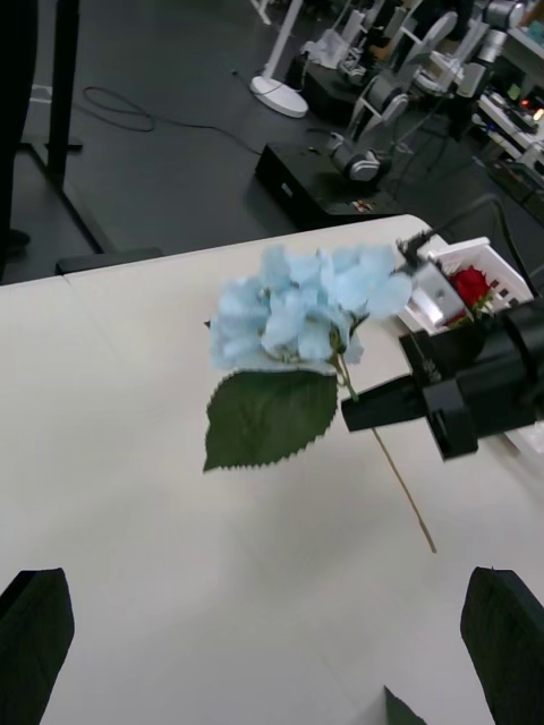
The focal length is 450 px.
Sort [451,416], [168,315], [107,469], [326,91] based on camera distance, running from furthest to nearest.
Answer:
[326,91]
[168,315]
[107,469]
[451,416]

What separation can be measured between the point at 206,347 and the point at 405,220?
0.723 m

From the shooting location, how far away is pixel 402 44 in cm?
199.8

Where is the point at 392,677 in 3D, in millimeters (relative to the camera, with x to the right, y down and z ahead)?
(114, 292, 406)

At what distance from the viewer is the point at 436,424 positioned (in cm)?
29.5

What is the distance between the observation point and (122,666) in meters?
0.329

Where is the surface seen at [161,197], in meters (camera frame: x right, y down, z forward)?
(-0.494, -0.756, 2.024)

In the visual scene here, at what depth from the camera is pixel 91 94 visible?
7.591 feet

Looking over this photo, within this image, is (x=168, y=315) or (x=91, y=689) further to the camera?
(x=168, y=315)

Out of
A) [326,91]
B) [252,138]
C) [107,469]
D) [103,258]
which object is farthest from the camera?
[326,91]

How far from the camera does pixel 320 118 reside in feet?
11.530

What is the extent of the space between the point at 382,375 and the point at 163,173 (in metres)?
1.873

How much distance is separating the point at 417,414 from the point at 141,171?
211.1 centimetres

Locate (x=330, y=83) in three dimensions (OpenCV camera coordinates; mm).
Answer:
(484, -2234, 3514)

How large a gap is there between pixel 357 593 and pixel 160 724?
0.210m

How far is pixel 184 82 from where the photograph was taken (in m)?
2.875

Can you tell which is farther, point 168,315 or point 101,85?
point 101,85

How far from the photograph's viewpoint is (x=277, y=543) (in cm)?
43.8

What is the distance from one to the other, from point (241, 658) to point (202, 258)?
1.638 feet

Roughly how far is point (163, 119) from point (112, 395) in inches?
97.79

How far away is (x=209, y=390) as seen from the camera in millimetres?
517

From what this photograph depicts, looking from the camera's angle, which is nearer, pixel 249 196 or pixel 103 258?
pixel 103 258

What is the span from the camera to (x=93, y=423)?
0.434m
